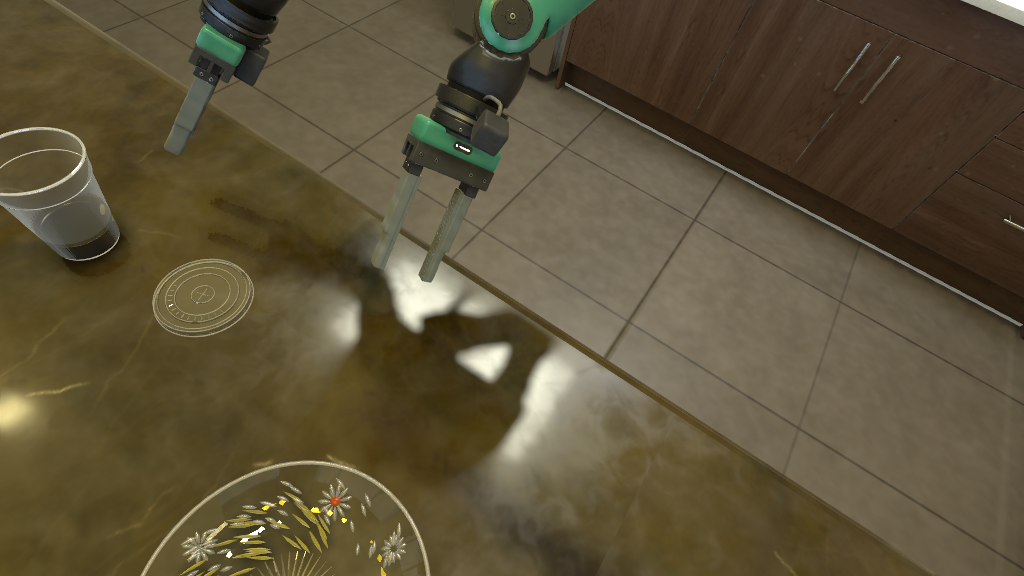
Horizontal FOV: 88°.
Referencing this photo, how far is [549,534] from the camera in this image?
19.42 inches

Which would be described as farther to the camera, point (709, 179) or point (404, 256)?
point (709, 179)

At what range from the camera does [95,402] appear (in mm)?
498

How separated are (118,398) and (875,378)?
2046 mm

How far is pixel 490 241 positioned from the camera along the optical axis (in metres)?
1.861

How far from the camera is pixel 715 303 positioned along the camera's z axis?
1858 millimetres

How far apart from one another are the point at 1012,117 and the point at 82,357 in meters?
2.273

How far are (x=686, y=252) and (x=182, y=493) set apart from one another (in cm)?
180.5

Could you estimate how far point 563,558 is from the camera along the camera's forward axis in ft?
1.586

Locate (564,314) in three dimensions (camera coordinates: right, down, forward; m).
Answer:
(0.171, 0.086, 1.733)

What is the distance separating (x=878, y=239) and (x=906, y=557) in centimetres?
195.5

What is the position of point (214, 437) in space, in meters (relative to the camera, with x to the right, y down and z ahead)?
(-0.278, 0.140, 0.497)

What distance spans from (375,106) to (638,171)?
1113 mm

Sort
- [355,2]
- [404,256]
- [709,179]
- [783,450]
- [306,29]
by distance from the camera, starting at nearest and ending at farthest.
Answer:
1. [404,256]
2. [783,450]
3. [709,179]
4. [306,29]
5. [355,2]

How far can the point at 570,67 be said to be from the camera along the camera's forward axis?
2.399m

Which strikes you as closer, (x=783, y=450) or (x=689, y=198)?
(x=783, y=450)

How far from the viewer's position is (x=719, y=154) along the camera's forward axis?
2.265 metres

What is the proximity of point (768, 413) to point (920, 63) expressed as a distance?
1172mm

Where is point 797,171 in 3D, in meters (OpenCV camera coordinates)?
(1.105, -0.451, 2.058)

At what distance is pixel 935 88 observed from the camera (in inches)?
65.05

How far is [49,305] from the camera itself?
1.788 ft

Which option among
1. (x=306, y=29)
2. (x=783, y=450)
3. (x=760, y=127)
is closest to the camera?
(x=783, y=450)
